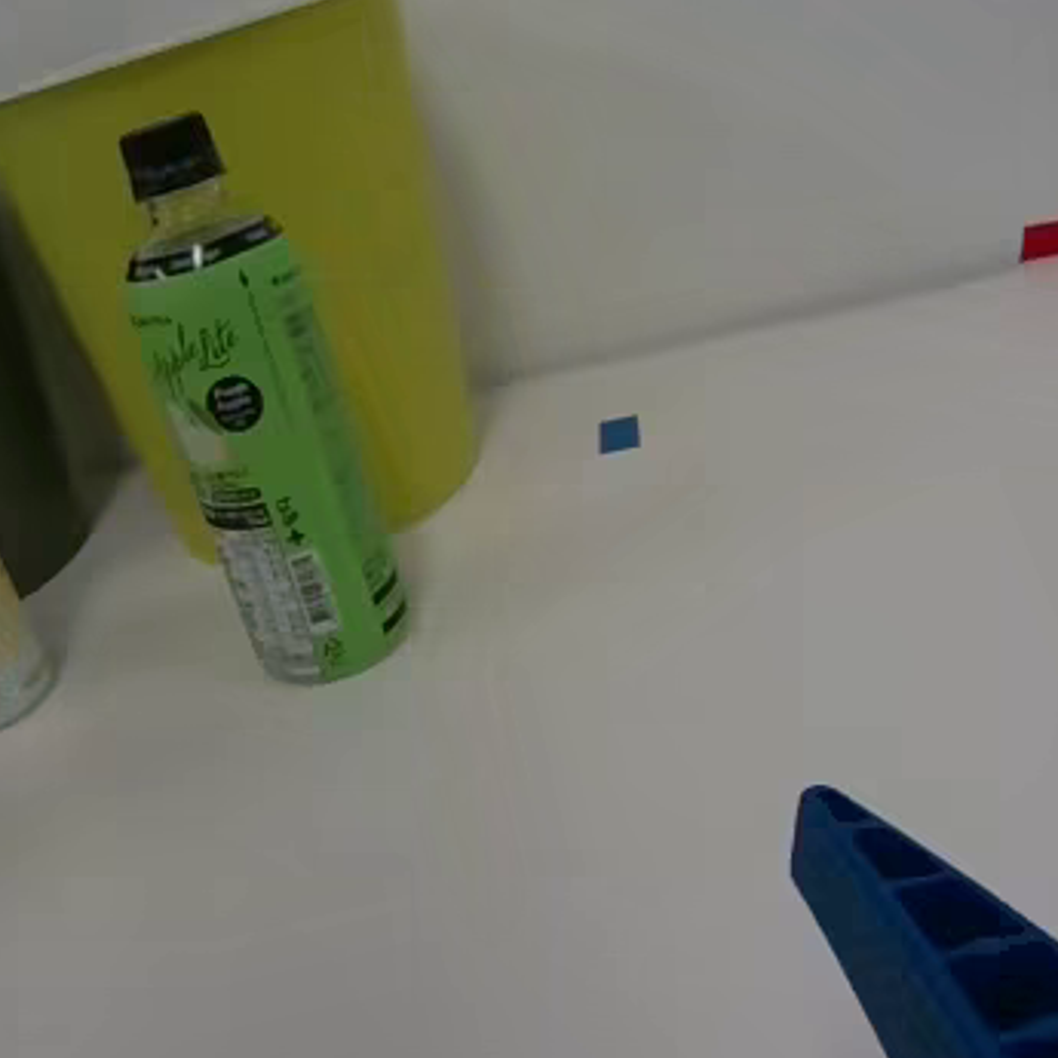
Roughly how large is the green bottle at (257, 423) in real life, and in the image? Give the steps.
Actual size ≈ 20.7 cm
Edges: (161, 122), (339, 677)
Size in the image = √((339 − 161)² + (677 − 122)²) = 583 px
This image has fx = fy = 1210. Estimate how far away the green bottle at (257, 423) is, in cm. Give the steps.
Depth = focal length × actual size / size in the image = 1210 × 20.7 / 583 = 43.0 cm
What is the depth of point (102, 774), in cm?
44.3
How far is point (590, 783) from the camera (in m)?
0.362
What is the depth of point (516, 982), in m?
0.302
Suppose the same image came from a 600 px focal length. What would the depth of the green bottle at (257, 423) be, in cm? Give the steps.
Depth = focal length × actual size / size in the image = 600 × 20.7 / 583 = 21.3 cm
